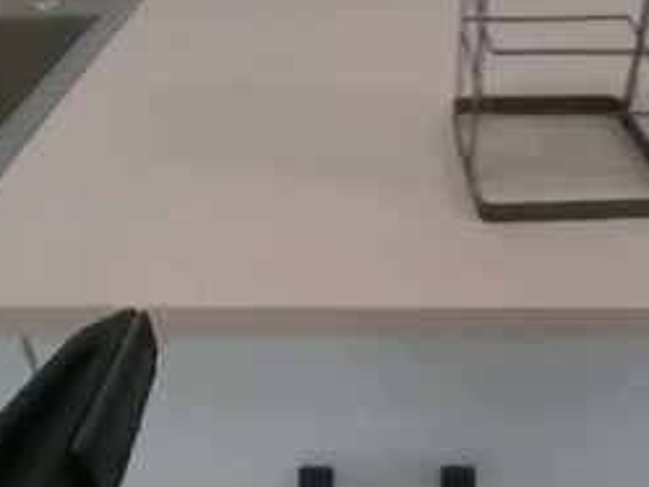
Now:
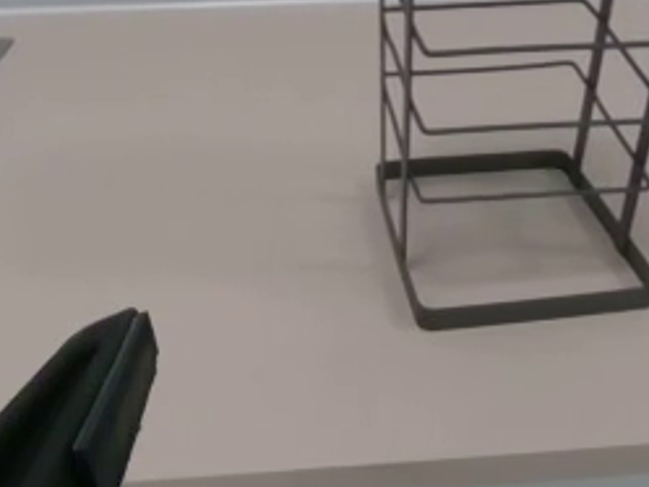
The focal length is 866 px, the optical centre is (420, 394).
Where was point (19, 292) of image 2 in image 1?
[154, 180]
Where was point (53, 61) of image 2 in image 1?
[180, 12]
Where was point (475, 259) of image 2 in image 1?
[533, 173]
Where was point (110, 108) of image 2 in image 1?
[228, 49]
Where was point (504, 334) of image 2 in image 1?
[551, 228]
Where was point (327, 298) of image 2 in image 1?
[405, 195]
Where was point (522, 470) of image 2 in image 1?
[555, 323]
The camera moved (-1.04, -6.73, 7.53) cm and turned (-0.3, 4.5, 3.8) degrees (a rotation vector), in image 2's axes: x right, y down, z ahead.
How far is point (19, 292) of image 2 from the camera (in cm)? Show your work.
Match in image 1: (154, 180)
Lens distortion: small
With the camera's turn undone = (154, 180) rotated by (0.3, -4.5, -3.8) degrees = (63, 190)
Shift in y = 190 - 292 = -102 px
Pixels from centre = 190 - 394 = -204 px
Depth = (focal length * move down - pixels from centre * move ahead) / shift = (866 * (-6.73) - (-204) * 7.53) / (-102) = (-5828.18 - (-1536.12)) / (-102) = -4292.06 / (-102) = 42.1 cm
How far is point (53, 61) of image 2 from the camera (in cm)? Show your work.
Match in image 1: (180, 12)
Lens distortion: small
With the camera's turn undone = (180, 12) rotated by (0.3, -4.5, -3.8) degrees = (78, 16)
Shift in y = 16 - 61 = -45 px
Pixels from centre = 16 - 394 = -378 px
Depth = (focal length * move down - pixels from centre * move ahead) / shift = (866 * (-6.73) - (-378) * 7.53) / (-45) = (-5828.18 - (-2846.34)) / (-45) = -2981.84 / (-45) = 66.3 cm
